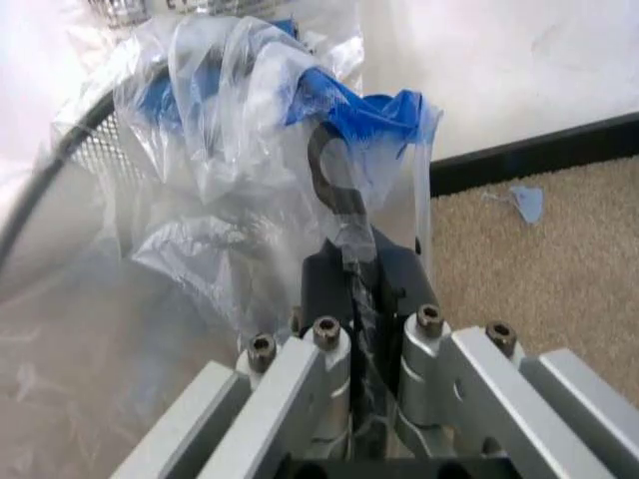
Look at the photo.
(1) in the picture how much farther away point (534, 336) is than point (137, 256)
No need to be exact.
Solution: Roughly 181 mm.
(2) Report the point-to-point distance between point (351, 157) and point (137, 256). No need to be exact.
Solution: Roughly 143 mm.
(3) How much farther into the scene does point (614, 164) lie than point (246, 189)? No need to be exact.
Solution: Roughly 298 mm.
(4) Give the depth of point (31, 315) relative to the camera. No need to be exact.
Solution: Roughly 182 mm.
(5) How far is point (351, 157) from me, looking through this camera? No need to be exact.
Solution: Roughly 102 mm.
